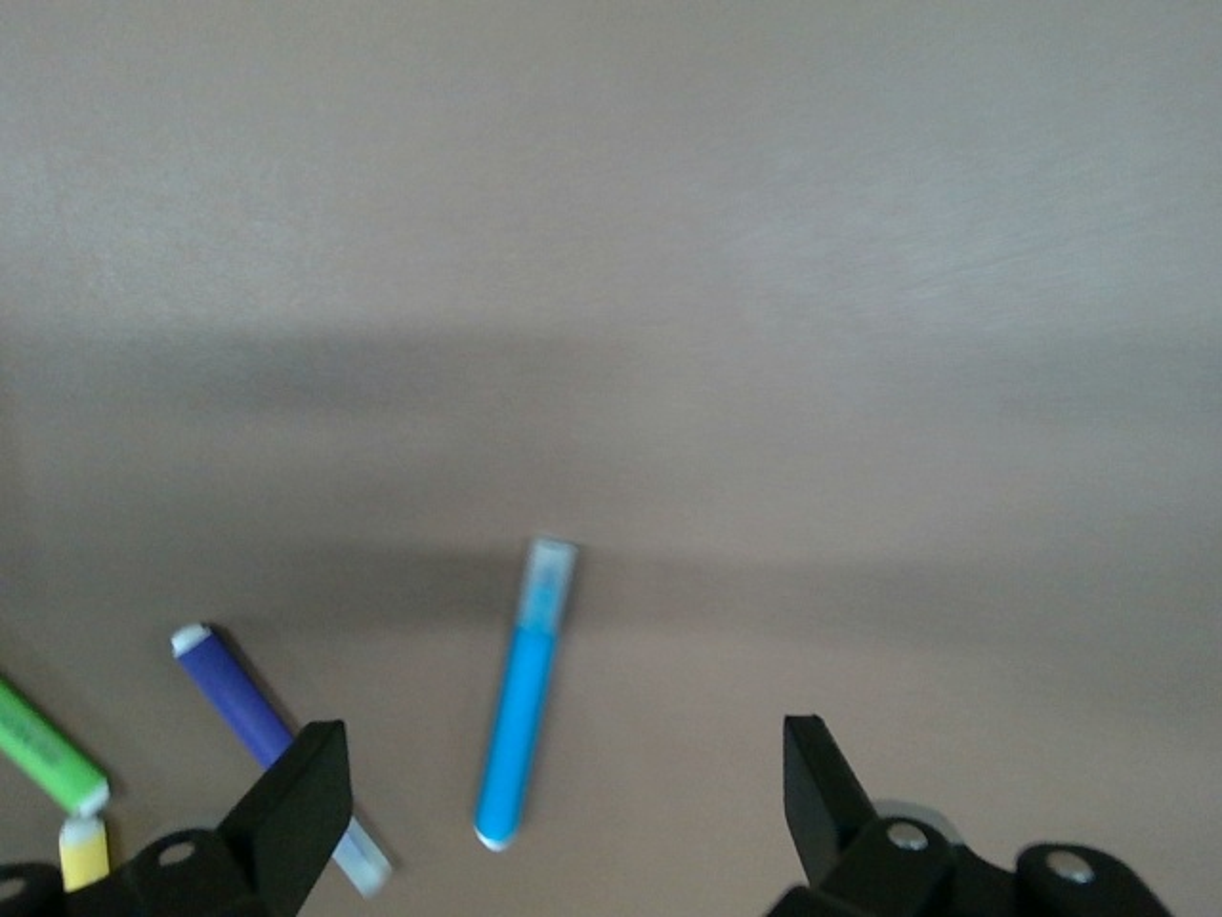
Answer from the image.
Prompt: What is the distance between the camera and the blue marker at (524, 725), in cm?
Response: 28.6 centimeters

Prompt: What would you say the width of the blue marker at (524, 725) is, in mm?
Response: 19 millimeters

